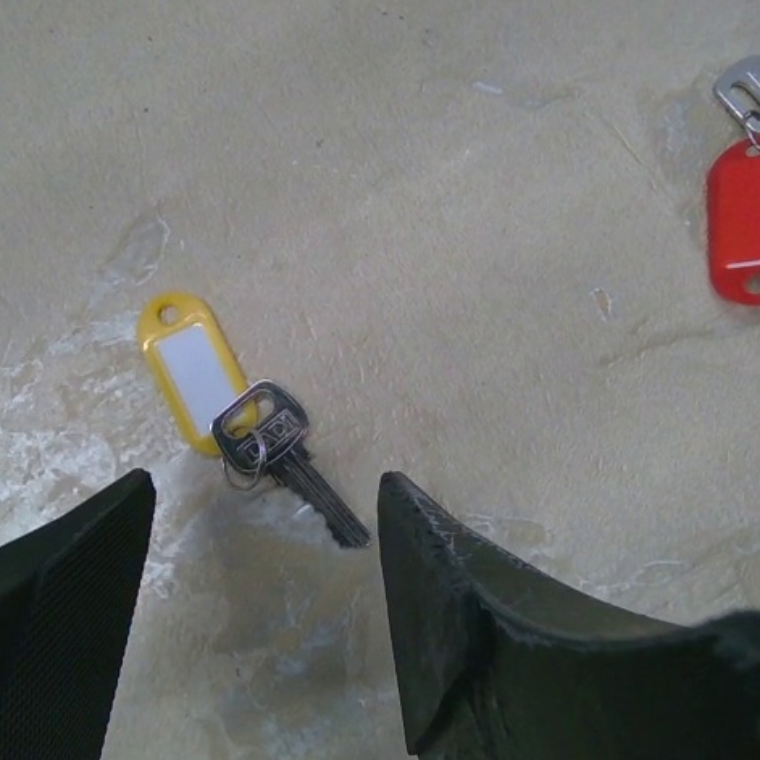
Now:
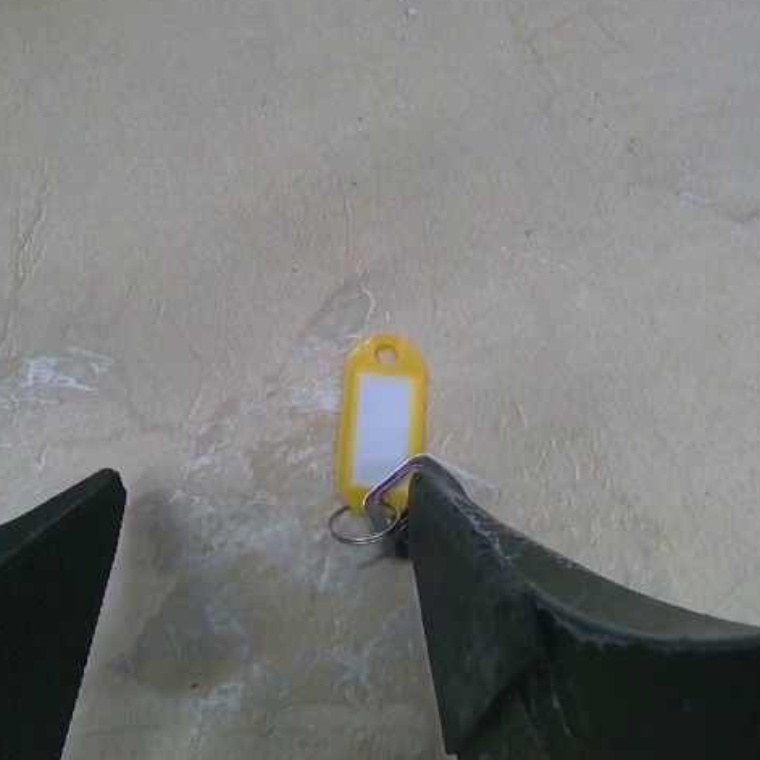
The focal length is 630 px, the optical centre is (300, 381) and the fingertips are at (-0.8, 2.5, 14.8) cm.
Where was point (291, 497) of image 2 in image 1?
[99, 424]
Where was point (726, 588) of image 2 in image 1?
[495, 467]
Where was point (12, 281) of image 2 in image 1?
out of view
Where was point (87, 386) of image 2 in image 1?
out of view
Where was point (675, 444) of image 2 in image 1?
[455, 340]
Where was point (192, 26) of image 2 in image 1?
out of view
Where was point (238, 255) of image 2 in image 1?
[36, 198]
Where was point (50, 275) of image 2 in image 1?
out of view
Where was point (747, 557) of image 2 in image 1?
[516, 438]
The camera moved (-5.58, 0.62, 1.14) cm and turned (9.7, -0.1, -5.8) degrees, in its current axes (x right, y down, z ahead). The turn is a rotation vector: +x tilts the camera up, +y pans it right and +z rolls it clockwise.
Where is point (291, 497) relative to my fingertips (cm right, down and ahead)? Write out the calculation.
In image 1: (99, 424)
Lens distortion: small
Corrected for the turn = (99, 424) rotated by (-9.7, 0.1, 5.8) degrees = (87, 512)
Shift in x = 87 - 291 = -204 px
Pixels from centre = 87 - 300 = -213 px
Depth = (focal length * move right - pixels from centre * move ahead) / shift = (630 * (-5.58) - (-213) * 1.14) / (-204) = (-3515.4 - (-242.82)) / (-204) = -3272.58 / (-204) = 16.0 cm
Right of the camera = (x - centre x) * depth / focal length = (291 - 300) * 16.0 / 630 = -0.2 cm
Down from the camera = (y - centre y) * depth / focal length = (497 - 381) * 16.0 / 630 = 2.9 cm
Offset = (right, down, depth) - fingertips = (-0.2, 2.9, 16.0) - (-0.8, 2.5, 14.8) = (0.6, 0.4, 1.2) cm
Between the fingers? maybe
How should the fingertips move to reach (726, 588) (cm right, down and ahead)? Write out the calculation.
In image 1: (495, 467)
Lens distortion: small
Corrected for the turn = (495, 467) rotated by (-9.7, 0.1, 5.8) degrees = (489, 600)
Shift in x = 489 - 726 = -237 px
Pixels from centre = 489 - 300 = 189 px
Depth = (focal length * move right - pixels from centre * move ahead) / shift = (630 * (-5.58) - 189 * 1.14) / (-237) = (-3515.4 - 215.46) / (-237) = -3730.86 / (-237) = 15.7 cm
Right of the camera ≈ 10.8 cm
Down from the camera ≈ 5.3 cm
Offset = (right, down, depth) - fingertips = (10.8, 5.3, 15.7) - (-0.8, 2.5, 14.8) = (11.6, 2.8, 0.9) cm
Between the fingers? no
